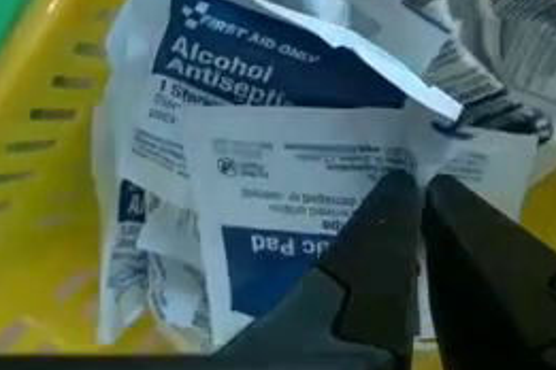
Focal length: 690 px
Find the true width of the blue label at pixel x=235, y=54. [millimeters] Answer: 15mm
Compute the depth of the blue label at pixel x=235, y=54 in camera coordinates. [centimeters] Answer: 11.7cm
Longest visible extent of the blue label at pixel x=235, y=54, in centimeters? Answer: 3.6cm
